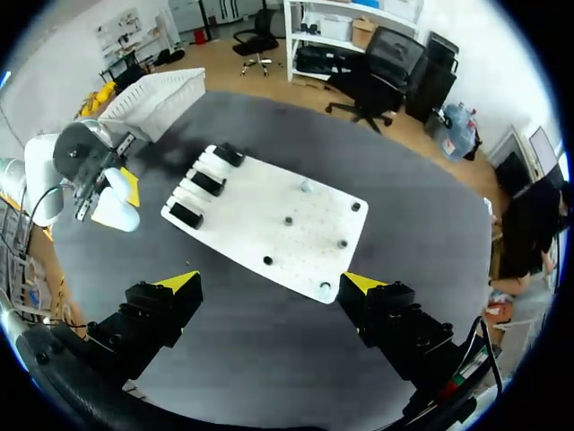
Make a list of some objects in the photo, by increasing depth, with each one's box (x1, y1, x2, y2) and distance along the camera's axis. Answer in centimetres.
white board: [161, 145, 368, 303], 25.3 cm
white plastic basket: [100, 68, 205, 142], 46.1 cm
black bag: [295, 46, 365, 75], 135.7 cm

